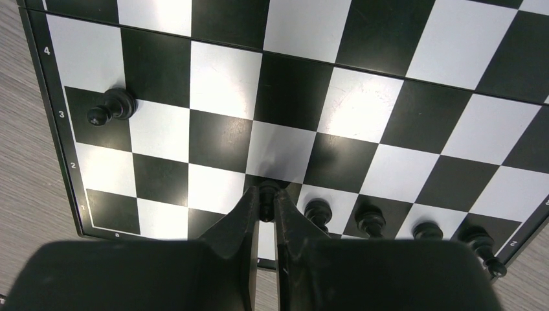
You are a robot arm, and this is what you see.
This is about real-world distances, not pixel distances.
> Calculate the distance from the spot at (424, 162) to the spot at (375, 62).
approx. 5.9 cm
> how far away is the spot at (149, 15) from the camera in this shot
approx. 11.7 cm
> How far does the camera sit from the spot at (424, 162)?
approx. 14.2 cm
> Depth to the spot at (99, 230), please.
approx. 18.5 cm
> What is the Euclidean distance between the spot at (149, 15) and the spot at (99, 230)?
approx. 14.3 cm
